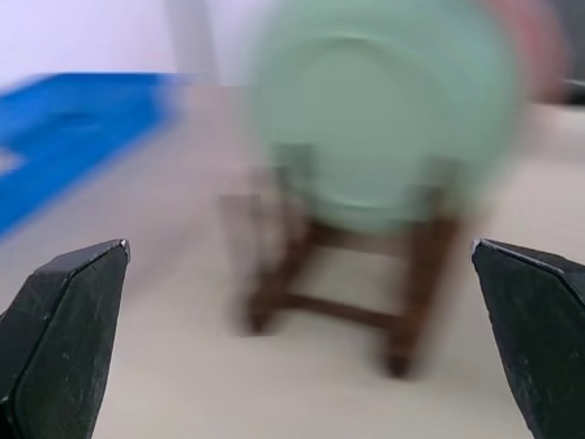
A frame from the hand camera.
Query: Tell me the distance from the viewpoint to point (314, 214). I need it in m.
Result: Its depth is about 0.391 m.
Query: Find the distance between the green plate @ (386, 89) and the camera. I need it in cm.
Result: Estimated at 30.8 cm.
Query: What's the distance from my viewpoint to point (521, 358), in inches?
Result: Somewhere near 3.4 in.
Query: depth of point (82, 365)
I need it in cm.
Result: It's about 7.4 cm away.
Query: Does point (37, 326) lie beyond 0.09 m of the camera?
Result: No
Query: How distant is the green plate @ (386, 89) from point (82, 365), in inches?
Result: Roughly 10.5 in.
